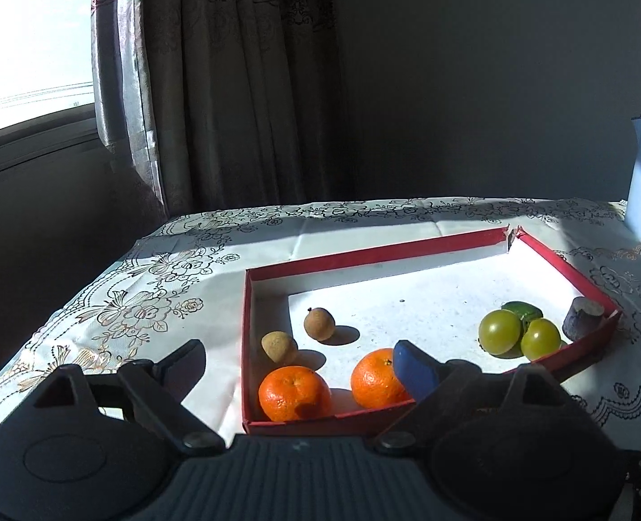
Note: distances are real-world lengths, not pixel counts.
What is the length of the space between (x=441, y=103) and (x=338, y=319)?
1.102 m

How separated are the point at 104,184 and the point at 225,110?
334 mm

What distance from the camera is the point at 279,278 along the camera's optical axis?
32.7 centimetres

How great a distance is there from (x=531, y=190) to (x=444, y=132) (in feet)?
1.340

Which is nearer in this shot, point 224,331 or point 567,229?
point 224,331

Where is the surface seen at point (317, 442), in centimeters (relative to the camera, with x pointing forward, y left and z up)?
(6.1, 0.0, -3.7)

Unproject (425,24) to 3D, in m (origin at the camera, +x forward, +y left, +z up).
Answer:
(0.976, -0.404, 0.874)

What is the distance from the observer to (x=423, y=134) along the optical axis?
1.156 meters

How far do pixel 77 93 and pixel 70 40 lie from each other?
6.15 inches

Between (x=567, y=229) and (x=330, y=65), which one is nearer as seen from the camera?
(x=567, y=229)

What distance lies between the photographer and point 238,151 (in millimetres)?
767

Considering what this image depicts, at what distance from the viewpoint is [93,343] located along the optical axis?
271 mm

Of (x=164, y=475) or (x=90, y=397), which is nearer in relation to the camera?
(x=164, y=475)

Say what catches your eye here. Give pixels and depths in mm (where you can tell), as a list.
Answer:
- window (25, 54)
- shallow red box (366, 252): 340 mm
- dark green fruit (523, 310): 233 mm

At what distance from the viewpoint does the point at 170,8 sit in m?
0.502

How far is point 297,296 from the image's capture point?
0.328 metres

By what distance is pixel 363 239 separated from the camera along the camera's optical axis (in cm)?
44.1

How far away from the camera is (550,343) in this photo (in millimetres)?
199
